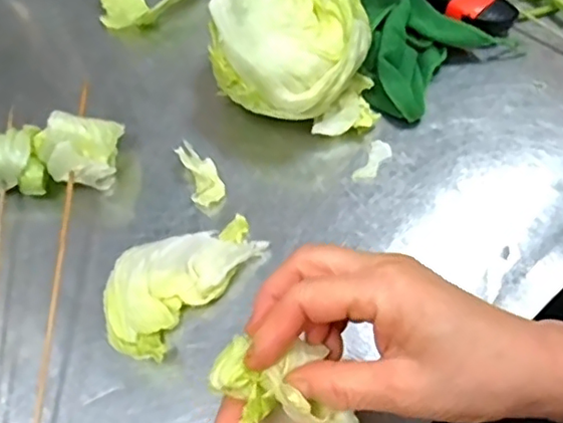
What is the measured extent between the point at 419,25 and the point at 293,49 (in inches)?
5.08

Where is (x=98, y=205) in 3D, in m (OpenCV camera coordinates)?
(-0.134, -0.004, 0.456)

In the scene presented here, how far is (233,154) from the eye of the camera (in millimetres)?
464

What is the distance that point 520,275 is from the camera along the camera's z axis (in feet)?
1.341

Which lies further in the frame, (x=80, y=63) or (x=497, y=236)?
(x=80, y=63)

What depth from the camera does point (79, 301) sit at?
0.412 m

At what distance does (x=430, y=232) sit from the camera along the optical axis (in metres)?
0.420

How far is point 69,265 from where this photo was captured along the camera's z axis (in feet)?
1.385

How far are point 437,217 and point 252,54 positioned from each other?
166 mm

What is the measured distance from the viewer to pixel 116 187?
1.509 ft

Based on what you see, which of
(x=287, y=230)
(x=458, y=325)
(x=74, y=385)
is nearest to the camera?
(x=458, y=325)

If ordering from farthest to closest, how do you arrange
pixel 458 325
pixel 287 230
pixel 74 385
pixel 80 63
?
pixel 80 63 → pixel 287 230 → pixel 74 385 → pixel 458 325

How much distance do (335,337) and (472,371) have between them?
0.076 meters

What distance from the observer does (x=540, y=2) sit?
52.2 centimetres

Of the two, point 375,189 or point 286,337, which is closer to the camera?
point 286,337

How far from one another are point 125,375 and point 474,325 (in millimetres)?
223

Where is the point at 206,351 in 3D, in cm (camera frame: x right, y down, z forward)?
(-4.7, 8.8, 39.5)

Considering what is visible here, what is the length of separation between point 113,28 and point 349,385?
0.377 m

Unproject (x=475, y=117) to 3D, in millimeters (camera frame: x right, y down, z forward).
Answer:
(145, -71, 463)

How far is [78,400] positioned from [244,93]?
22.5 cm

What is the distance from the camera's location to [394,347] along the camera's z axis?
26.9cm

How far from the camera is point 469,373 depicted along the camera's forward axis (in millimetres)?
255

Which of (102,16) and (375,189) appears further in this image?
(102,16)
